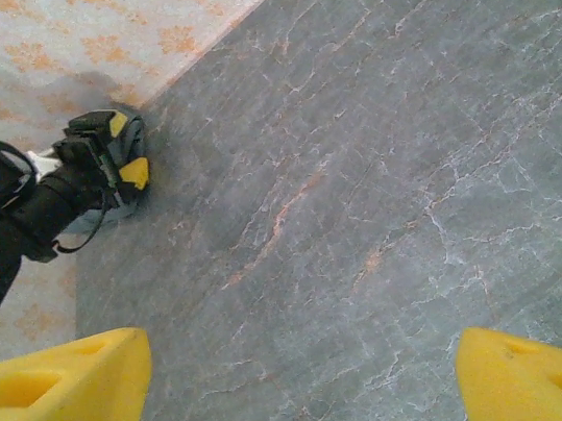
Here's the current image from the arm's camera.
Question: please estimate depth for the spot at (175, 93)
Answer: 57.9 cm

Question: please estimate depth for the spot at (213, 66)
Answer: 52.8 cm

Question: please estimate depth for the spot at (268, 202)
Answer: 42.2 cm

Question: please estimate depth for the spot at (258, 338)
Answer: 40.2 cm

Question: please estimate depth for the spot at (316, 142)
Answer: 39.1 cm

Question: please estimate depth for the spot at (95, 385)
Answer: 7.5 cm

